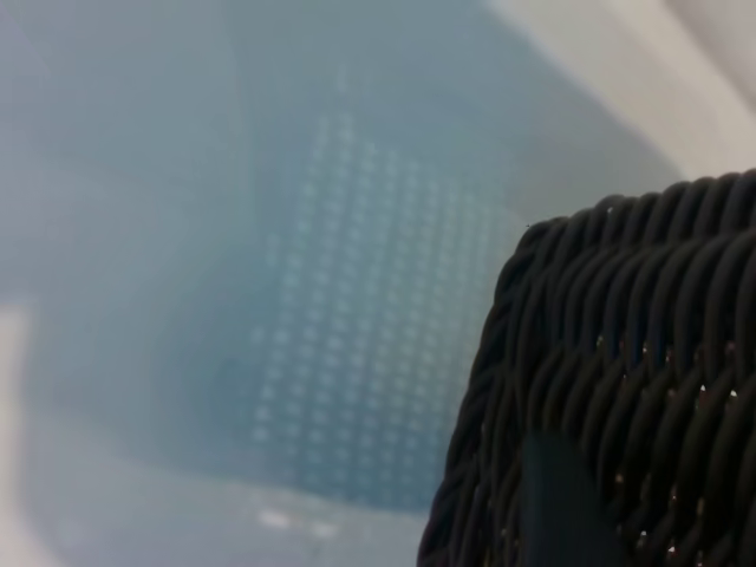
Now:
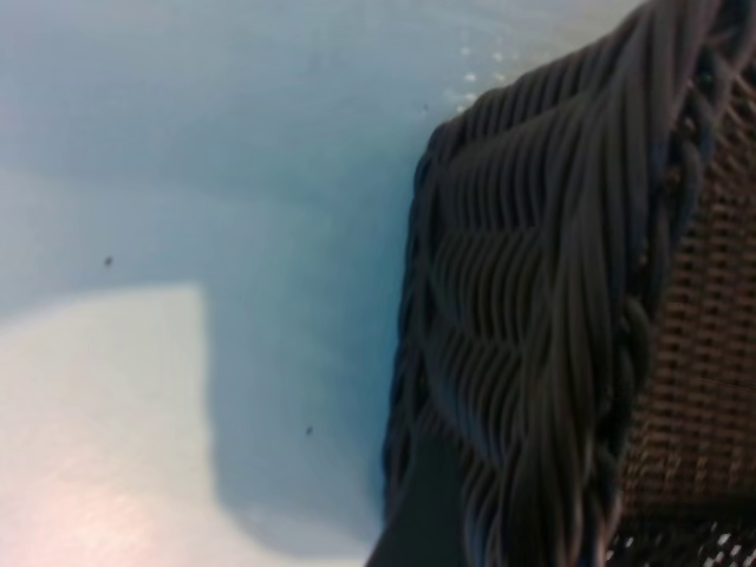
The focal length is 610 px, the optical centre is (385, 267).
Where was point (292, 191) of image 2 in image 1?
[335, 310]
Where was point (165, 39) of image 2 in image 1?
[280, 200]
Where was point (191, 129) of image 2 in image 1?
[283, 258]
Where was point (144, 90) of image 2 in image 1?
[262, 229]
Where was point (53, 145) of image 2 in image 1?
[202, 255]
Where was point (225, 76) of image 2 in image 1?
[309, 227]
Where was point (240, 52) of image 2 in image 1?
[320, 214]
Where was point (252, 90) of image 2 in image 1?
[323, 239]
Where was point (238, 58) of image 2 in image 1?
[318, 217]
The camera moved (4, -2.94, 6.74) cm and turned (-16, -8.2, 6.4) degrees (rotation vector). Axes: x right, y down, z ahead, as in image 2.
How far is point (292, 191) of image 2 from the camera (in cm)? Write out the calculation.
Same point in image 1: (335, 310)
Lens distortion: small
Corrected for the turn = (335, 310) rotated by (16, 8.2, -6.4) degrees = (418, 138)
Disparity in x = 418 - 292 = 126 px
Pixels from centre = 418 - 385 = 33 px
Depth = (focal length * move right - pixels from centre * move ahead) / disparity = (610 * 4 - 33 * 6.74) / 126 = (2440 - 222.42) / 126 = 2217.58 / 126 = 17.6 cm
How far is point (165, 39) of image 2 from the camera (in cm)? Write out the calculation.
Same point in image 1: (280, 200)
Lens distortion: small
Corrected for the turn = (280, 200) rotated by (16, 8.2, -6.4) degrees = (347, 28)
Disparity in x = 347 - 165 = 182 px
Pixels from centre = 347 - 385 = -38 px
Depth = (focal length * move right - pixels from centre * move ahead) / disparity = (610 * 4 - (-38) * 6.74) / 182 = (2440 - (-256.12)) / 182 = 2696.12 / 182 = 14.8 cm
